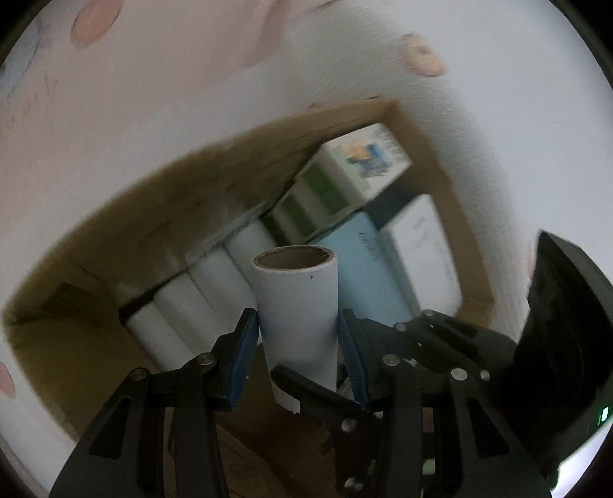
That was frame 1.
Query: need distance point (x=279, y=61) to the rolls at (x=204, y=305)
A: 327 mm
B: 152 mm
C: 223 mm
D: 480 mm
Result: A
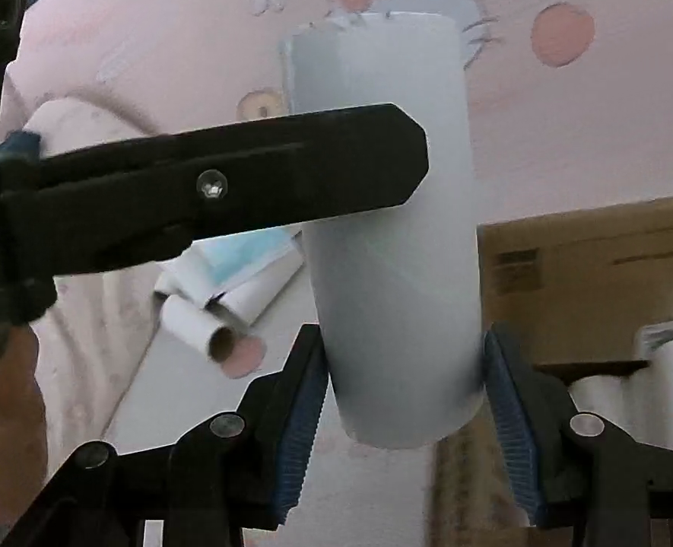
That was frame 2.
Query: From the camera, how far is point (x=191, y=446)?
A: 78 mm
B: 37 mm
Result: A
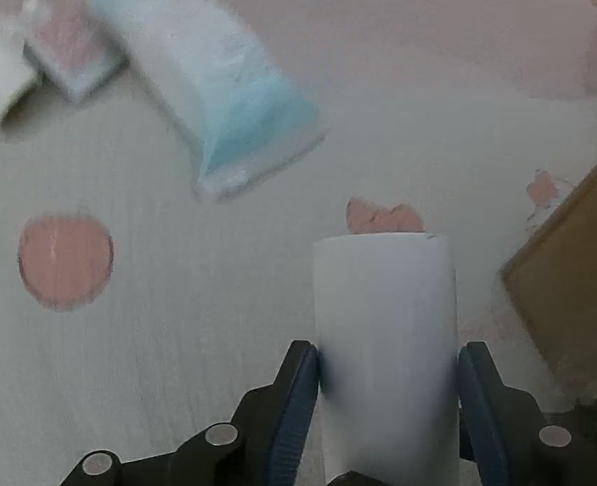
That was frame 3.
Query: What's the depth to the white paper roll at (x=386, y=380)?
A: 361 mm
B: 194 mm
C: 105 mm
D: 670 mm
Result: C
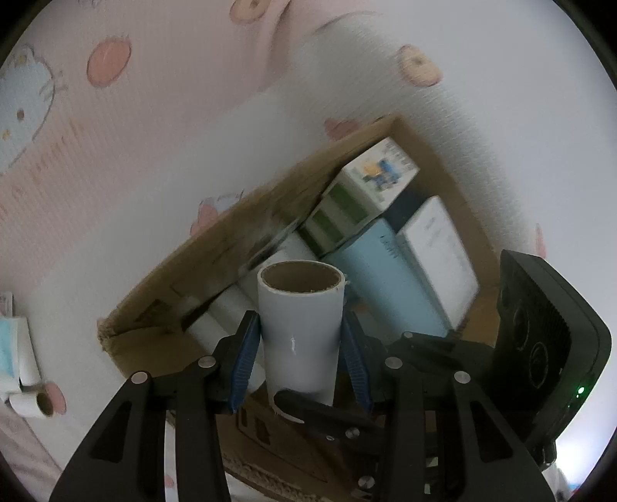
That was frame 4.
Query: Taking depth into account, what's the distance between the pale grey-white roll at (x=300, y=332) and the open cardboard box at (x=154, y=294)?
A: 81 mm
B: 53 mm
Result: A
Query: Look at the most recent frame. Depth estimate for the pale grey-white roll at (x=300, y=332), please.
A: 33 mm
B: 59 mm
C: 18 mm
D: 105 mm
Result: D
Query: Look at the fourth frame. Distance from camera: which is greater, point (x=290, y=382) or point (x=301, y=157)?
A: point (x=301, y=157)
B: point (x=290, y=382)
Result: A
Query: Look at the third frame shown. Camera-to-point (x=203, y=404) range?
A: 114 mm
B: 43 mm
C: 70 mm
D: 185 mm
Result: D
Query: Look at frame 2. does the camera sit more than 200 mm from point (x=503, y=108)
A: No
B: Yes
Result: B
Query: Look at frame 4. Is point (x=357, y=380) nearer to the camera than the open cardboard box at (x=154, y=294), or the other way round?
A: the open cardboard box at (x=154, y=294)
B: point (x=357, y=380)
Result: B
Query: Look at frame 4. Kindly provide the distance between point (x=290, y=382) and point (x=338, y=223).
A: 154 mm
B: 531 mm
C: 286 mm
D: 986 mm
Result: A
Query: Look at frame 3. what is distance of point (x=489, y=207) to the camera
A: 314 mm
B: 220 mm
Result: A
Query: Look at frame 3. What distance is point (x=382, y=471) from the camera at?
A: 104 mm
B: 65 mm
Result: A
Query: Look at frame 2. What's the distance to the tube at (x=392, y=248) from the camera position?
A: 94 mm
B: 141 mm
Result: A
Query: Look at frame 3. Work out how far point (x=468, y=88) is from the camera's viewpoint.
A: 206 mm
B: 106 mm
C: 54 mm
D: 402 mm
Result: D
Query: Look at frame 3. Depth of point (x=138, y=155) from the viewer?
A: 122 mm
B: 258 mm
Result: B
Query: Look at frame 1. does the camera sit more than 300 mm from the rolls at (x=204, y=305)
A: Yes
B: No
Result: B
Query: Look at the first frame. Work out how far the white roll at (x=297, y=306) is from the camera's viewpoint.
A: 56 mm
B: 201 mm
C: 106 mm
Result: C
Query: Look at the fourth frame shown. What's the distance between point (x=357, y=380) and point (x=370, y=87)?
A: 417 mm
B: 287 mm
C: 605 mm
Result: B
